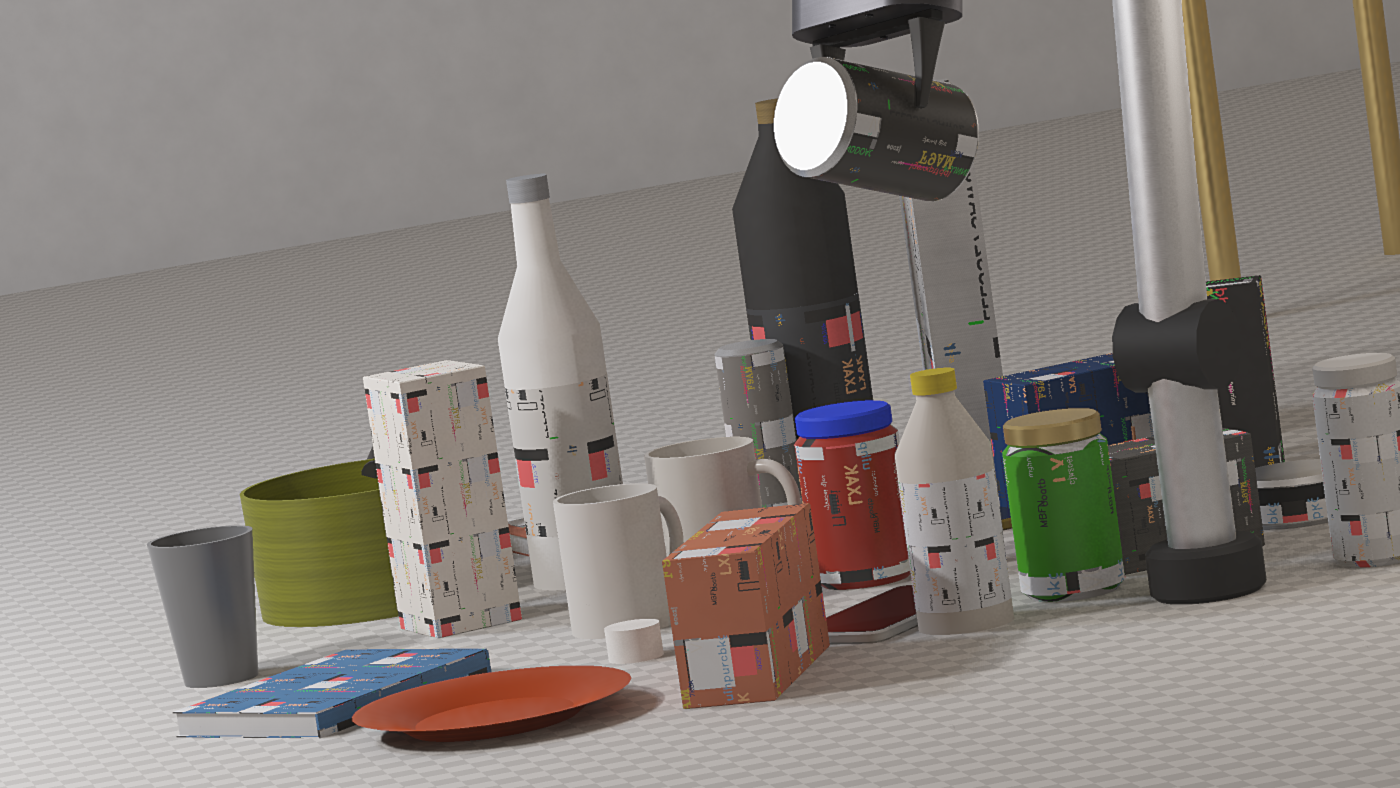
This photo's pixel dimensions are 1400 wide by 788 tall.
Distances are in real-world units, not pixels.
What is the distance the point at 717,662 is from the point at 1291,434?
898 mm

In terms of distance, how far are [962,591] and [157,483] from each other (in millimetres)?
1414

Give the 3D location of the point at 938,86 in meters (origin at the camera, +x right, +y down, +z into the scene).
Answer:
(0.147, -0.189, 3.532)

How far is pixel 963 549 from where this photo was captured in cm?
380.6

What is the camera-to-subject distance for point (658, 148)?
7.036 m

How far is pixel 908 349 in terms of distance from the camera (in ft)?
17.190

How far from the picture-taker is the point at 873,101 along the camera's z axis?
3477mm

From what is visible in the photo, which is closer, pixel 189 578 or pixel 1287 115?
pixel 189 578

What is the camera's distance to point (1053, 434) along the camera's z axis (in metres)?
3.858

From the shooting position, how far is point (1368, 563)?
3.840 metres

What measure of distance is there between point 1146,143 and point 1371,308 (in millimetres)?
1333

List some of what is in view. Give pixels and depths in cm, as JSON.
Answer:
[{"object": "bottle", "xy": [552, 381], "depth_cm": 418.4}, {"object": "mug", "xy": [615, 555], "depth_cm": 397.4}]

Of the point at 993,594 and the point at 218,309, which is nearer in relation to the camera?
the point at 993,594

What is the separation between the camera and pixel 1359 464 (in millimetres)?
3828

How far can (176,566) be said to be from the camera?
3.994 meters

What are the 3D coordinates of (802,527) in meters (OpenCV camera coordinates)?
(0.068, 0.088, 3.794)

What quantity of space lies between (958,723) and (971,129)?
1.196 ft
